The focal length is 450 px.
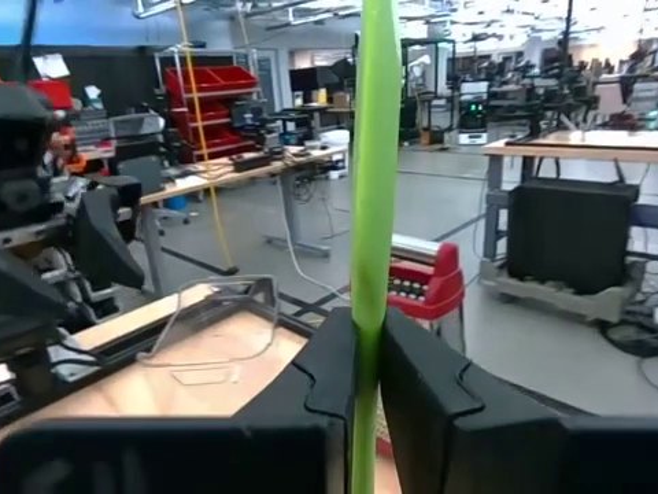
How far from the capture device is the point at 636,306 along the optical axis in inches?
90.20

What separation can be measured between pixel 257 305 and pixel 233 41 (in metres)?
5.29

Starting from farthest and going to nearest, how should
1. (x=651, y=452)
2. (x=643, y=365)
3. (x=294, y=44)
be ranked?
1. (x=294, y=44)
2. (x=643, y=365)
3. (x=651, y=452)

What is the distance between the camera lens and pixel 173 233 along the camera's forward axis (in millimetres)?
4206

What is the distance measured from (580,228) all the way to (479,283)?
0.74 m

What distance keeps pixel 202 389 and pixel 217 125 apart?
4.51 metres

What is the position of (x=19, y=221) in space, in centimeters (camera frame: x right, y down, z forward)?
(-19.8, -1.6, 27.6)

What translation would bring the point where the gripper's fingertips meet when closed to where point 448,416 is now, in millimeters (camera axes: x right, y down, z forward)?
(8, 3, -51)

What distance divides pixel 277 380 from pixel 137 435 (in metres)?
0.04

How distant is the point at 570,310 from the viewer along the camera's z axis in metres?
2.36

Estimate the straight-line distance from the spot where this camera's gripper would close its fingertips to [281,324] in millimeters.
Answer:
723

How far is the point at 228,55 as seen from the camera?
5.34 m

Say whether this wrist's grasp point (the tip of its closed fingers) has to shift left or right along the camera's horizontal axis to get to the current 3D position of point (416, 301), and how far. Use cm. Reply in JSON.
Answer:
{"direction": "right", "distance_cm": 8.0}

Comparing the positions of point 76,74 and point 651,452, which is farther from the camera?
point 76,74

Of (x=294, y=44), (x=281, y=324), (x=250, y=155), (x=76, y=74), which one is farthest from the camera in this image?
(x=294, y=44)

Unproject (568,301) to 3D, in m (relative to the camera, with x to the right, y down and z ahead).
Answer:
(1.260, 0.286, 2.359)

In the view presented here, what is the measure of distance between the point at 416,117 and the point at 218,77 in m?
2.80

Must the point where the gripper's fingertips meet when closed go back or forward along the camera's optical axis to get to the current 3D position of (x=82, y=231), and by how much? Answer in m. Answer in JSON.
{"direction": "forward", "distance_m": 0.185}

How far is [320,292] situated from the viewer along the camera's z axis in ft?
9.51

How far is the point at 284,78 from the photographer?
18.464 ft

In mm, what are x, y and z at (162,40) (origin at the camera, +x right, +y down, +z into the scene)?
(-1918, -2370, 5031)

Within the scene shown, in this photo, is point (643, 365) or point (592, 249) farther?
point (592, 249)

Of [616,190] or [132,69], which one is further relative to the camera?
[132,69]

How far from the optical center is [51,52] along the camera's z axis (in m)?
4.46

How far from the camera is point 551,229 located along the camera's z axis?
2.37 m

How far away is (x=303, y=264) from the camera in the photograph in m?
3.38

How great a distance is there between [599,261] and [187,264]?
2782 millimetres
